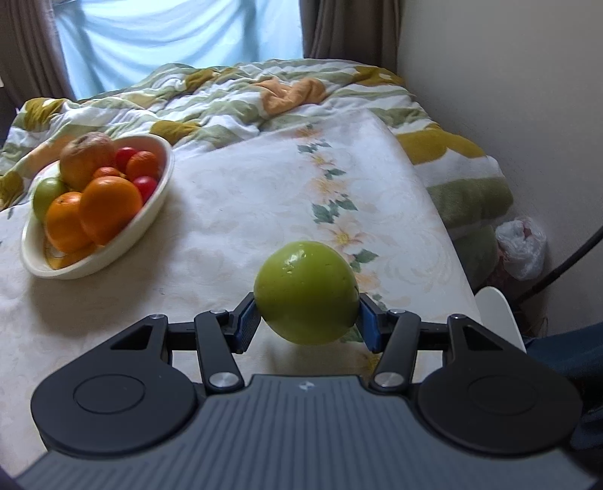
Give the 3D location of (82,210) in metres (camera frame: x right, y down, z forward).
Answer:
(-0.171, -0.018, 0.166)

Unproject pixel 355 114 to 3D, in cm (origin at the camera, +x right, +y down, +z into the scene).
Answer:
(6.1, -14.5, 31.6)

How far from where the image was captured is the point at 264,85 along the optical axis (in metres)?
0.747

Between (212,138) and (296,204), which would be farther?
(212,138)

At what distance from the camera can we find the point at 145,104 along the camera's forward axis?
0.791 m

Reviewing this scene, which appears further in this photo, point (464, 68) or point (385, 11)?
point (385, 11)

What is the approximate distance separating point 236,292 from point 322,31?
1.261m

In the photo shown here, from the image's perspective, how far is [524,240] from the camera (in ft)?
1.696

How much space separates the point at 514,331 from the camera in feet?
0.394

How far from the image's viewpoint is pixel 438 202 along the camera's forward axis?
41.2 centimetres

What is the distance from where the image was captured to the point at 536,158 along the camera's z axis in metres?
0.482

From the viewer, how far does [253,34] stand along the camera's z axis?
1.121 m

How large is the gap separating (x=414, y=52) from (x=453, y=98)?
311 millimetres

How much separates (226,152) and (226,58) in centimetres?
122.6

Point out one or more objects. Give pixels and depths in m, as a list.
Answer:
- bowl (158,196): 0.206 m
- green apple (306,292): 0.111 m

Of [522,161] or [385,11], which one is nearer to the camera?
[522,161]

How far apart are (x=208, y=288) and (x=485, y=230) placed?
0.510m

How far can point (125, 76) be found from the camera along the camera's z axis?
43.40 inches
